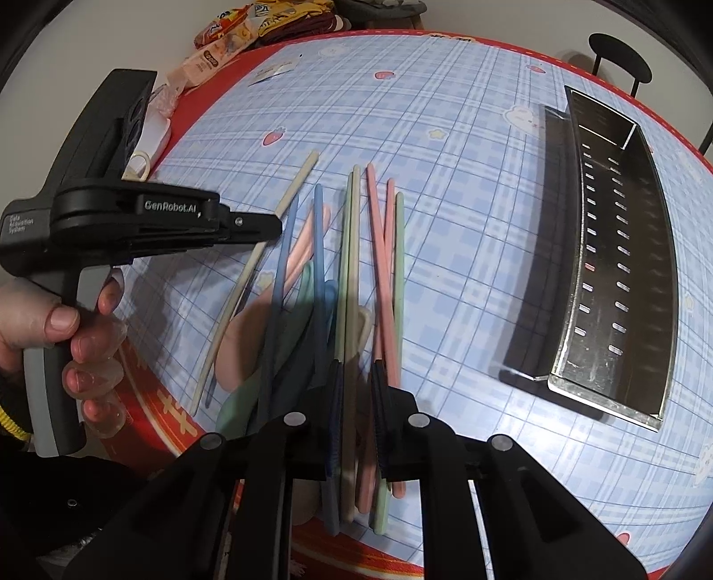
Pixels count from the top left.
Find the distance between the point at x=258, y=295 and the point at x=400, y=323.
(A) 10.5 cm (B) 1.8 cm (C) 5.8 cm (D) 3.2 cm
(A) 10.5 cm
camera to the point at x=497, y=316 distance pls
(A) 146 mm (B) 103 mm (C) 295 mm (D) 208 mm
(A) 146 mm
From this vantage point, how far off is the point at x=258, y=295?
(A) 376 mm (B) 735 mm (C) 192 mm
(C) 192 mm
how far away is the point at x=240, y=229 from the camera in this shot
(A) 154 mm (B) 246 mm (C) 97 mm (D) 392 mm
(A) 154 mm
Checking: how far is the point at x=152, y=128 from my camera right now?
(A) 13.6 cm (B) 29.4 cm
(B) 29.4 cm
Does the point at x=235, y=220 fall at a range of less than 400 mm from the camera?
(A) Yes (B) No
(A) Yes
